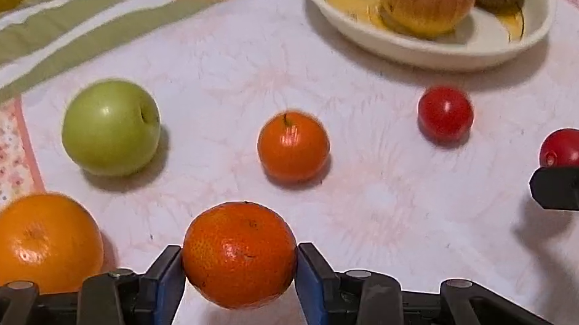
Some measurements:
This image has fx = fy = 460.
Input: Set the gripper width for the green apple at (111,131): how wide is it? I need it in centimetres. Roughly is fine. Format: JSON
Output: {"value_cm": 5}
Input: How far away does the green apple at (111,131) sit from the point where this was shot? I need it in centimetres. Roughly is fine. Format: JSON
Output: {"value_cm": 23}
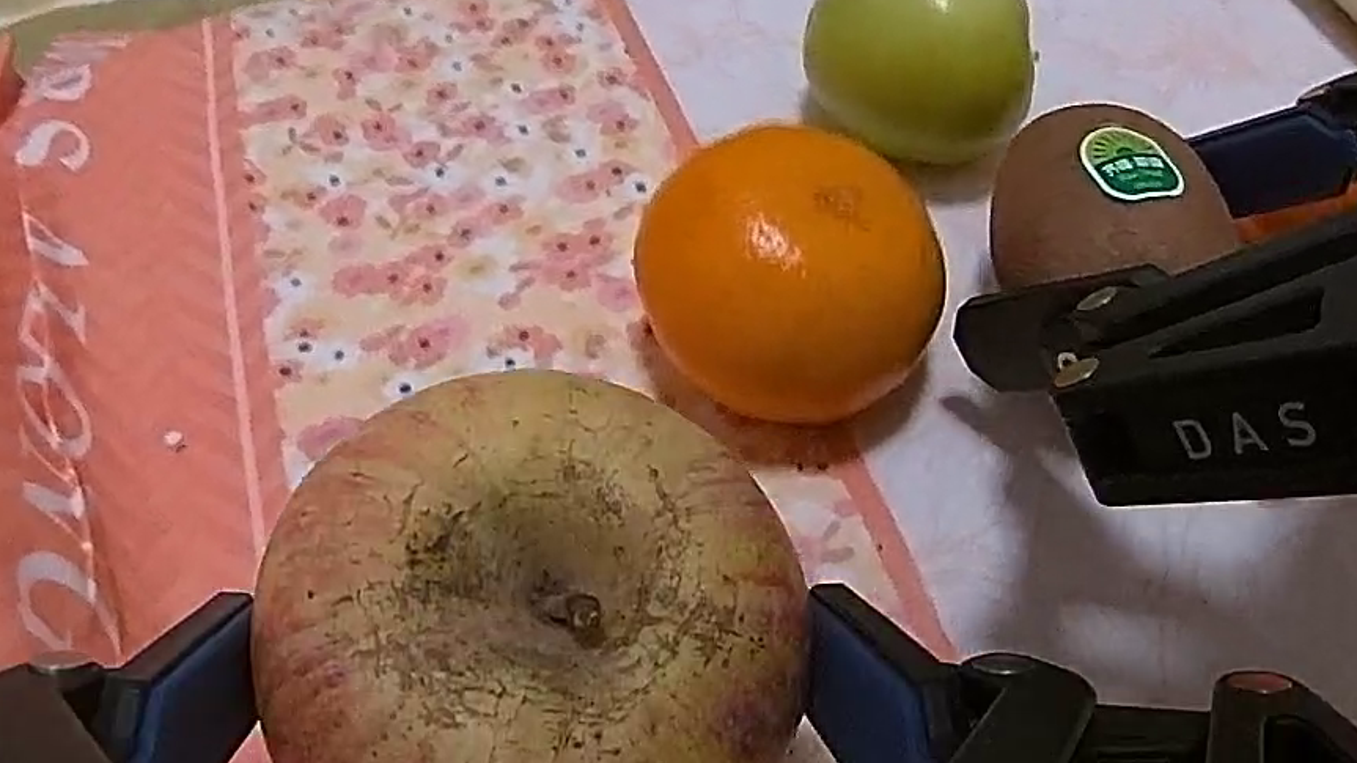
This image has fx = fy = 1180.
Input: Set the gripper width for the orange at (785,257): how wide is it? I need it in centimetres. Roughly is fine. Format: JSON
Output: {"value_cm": 6}
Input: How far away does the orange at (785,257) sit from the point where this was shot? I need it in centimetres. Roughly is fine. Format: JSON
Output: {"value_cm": 20}
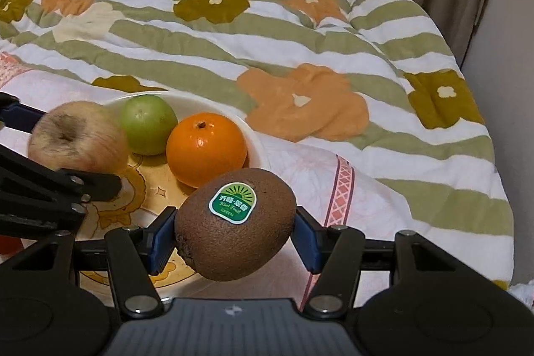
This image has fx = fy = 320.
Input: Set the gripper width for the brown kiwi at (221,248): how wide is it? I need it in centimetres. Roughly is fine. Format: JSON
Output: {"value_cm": 5}
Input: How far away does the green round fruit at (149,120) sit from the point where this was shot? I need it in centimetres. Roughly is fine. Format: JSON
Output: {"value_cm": 25}
